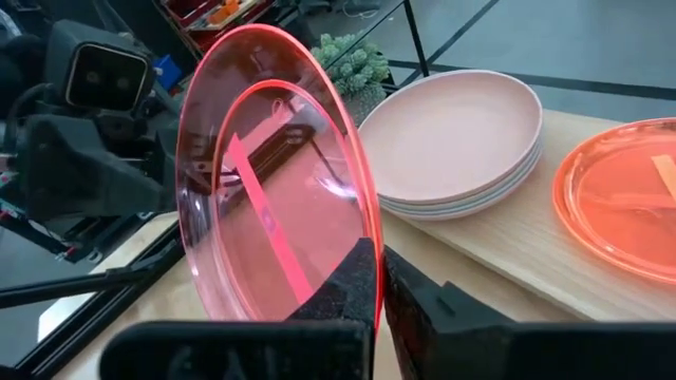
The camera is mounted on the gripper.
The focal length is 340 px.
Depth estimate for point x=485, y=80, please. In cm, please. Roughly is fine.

37

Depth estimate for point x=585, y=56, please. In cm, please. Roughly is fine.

168

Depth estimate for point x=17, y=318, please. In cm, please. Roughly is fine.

233

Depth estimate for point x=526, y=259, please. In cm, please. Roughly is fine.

29

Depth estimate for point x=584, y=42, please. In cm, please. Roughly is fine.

174

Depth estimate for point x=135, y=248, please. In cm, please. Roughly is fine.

63

